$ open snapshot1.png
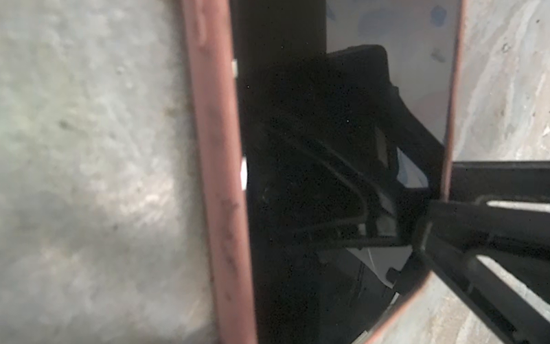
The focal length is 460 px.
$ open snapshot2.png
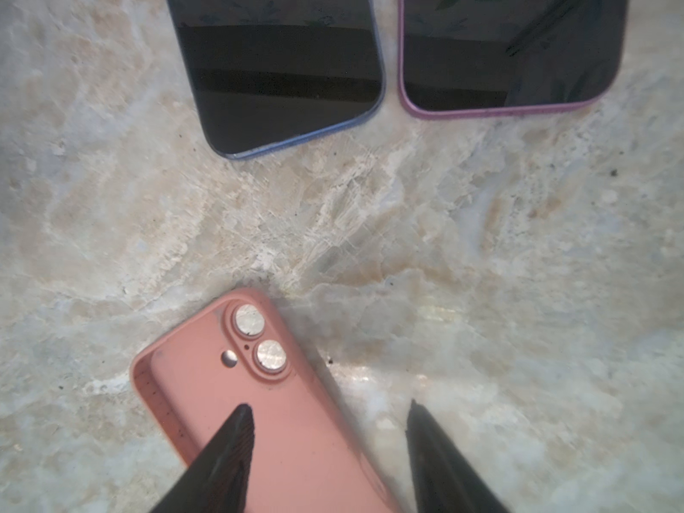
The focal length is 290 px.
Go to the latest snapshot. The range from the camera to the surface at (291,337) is 5 inches.
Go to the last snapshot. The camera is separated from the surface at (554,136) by 4 inches.
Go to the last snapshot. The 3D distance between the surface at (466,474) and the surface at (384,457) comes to 3 inches.
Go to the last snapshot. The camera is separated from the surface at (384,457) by 5 inches.
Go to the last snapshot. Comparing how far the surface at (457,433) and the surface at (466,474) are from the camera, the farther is the surface at (457,433).
